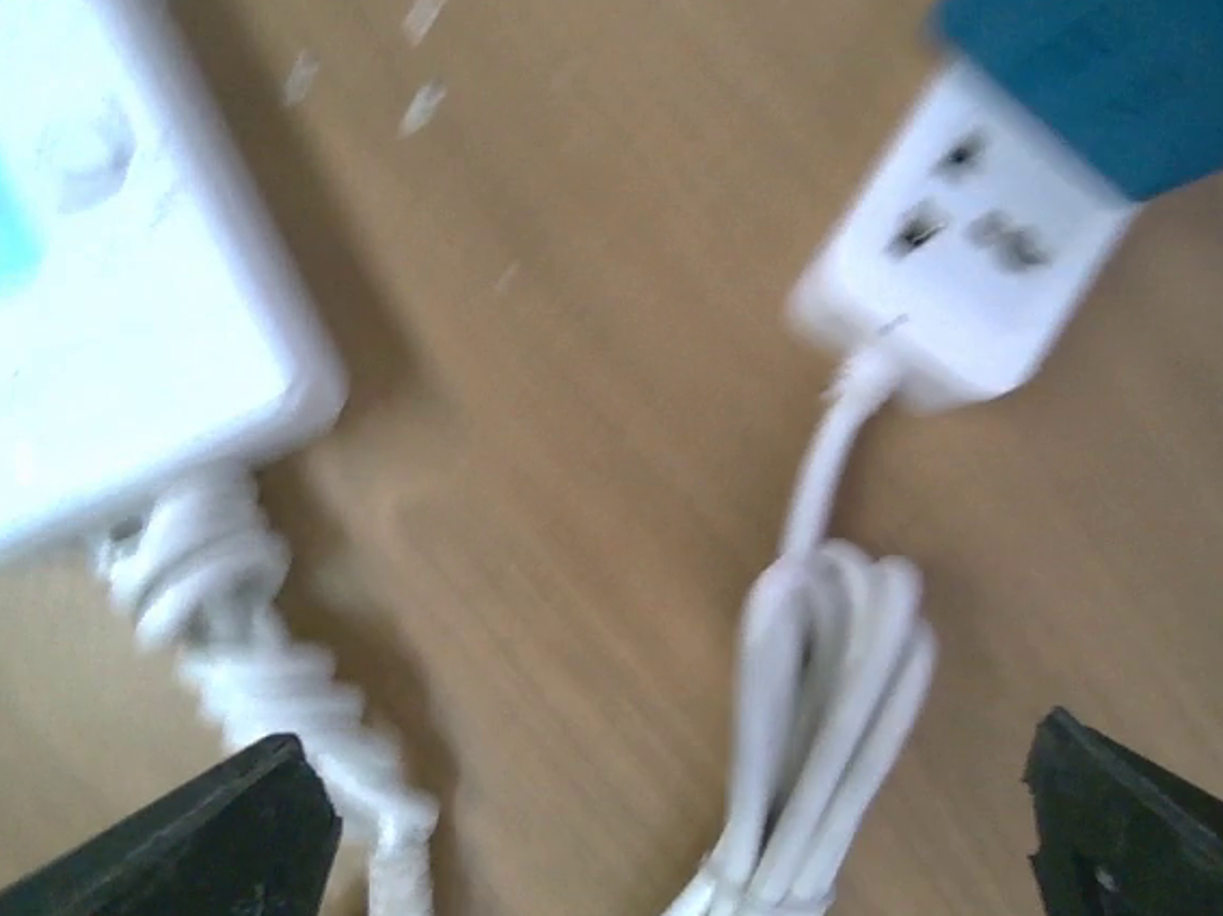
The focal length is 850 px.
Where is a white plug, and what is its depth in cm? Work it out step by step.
Position in the image: (982, 227)
Endpoints: (899, 353), (1047, 130)
Size in the image = sqrt((1047 - 899)**2 + (353 - 130)**2) = 268 px
Actual size ~ 5.6 cm
Depth = focal length * actual size / size in the image = 850 * 5.6 / 268 = 17.8 cm
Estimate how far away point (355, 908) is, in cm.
19.2
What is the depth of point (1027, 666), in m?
0.21
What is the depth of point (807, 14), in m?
0.20
